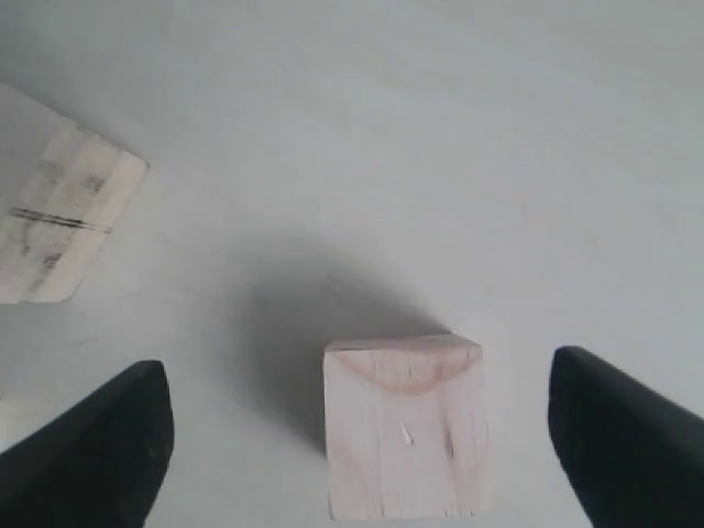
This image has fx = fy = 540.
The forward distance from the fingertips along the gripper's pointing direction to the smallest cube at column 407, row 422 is 2.6 inches.
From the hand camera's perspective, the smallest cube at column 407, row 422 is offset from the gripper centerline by 2.4 inches down.
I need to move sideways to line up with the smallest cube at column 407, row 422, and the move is 0.8 inches to the right.
